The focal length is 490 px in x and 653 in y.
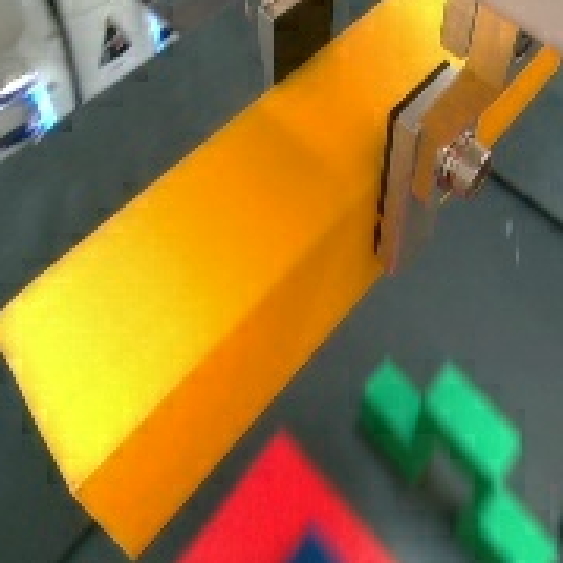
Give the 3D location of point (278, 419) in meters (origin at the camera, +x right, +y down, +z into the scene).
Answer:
(-0.002, 0.091, 0.434)

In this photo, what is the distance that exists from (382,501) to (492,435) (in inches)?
4.56

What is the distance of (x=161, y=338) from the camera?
0.318 feet

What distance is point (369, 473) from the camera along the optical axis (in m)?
0.41

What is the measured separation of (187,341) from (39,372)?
0.03 meters

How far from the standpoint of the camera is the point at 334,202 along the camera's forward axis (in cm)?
11.4

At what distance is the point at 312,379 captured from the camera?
0.45m

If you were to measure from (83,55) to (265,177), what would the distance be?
1.488ft

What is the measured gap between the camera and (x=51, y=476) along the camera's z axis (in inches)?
15.01

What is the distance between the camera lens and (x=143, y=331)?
0.321 feet

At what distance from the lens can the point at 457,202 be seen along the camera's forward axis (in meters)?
0.55

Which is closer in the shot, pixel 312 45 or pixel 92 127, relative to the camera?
pixel 312 45

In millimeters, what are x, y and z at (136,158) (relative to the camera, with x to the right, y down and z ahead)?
(-117, -75, 410)

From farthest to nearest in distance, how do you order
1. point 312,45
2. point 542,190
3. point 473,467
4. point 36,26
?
point 542,190
point 36,26
point 473,467
point 312,45

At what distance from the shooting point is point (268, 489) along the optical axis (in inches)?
13.78

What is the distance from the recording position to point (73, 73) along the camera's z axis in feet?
1.67

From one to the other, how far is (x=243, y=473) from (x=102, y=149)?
227mm

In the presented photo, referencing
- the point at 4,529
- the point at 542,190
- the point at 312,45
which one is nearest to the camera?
the point at 312,45

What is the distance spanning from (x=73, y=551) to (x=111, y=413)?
358 mm

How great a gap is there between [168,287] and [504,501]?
0.33m

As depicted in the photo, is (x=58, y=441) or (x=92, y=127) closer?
(x=58, y=441)

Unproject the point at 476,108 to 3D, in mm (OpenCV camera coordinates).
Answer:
(42, -28, 104)

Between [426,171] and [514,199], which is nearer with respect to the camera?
[426,171]
